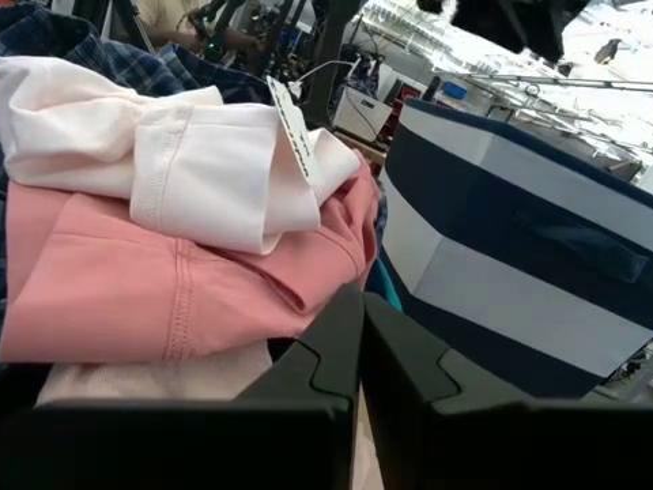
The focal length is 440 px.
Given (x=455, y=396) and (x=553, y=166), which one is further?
(x=553, y=166)

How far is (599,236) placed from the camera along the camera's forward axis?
376 millimetres

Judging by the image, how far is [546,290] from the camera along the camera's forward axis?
404 mm

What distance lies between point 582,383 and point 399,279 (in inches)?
8.52

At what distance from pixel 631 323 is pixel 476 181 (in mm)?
221

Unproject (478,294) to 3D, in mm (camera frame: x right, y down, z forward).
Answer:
(137, 45, 405)

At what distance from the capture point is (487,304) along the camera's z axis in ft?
1.342

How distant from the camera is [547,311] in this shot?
1.359 feet

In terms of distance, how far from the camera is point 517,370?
1.447 feet

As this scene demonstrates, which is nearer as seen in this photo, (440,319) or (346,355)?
(346,355)

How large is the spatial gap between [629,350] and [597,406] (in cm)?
49.7

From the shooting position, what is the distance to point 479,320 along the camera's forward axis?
417 millimetres

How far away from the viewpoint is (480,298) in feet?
1.336

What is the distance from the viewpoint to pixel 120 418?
0.113 feet

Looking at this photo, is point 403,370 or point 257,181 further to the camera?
point 257,181

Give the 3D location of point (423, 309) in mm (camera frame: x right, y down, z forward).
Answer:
(90, 60, 413)

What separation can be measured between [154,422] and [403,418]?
45 mm

